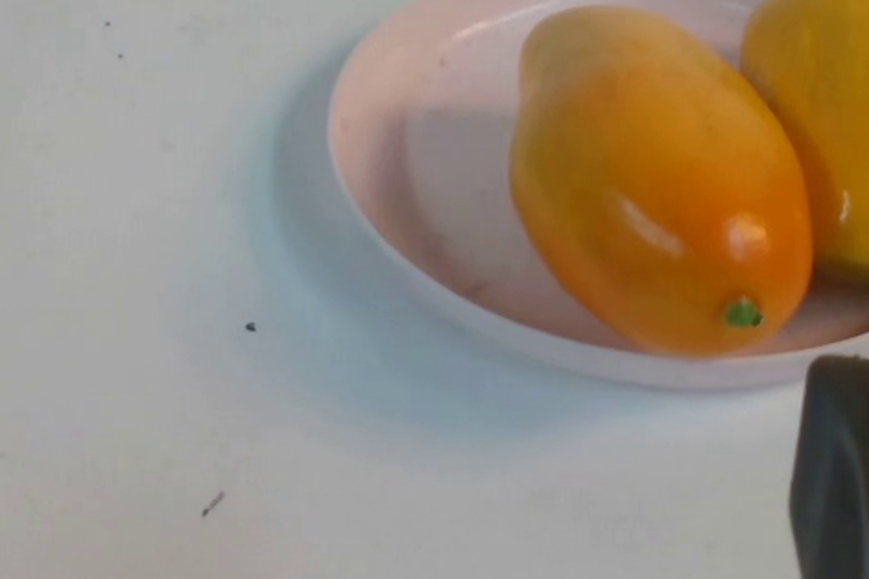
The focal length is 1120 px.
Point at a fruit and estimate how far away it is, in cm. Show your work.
Position in the image: (659, 185)
Edges: (511, 180), (801, 180)
Apparent size = 801 − 511 = 290 px
Real size ≈ 6.4 cm
Distance = focal length × real size / apparent size = 1120 × 6.4 / 290 = 24.7 cm
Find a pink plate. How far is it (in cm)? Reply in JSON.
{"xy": [425, 96], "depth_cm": 34.5}
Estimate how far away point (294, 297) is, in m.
0.29
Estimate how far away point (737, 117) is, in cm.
24.9
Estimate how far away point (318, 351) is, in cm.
27.5
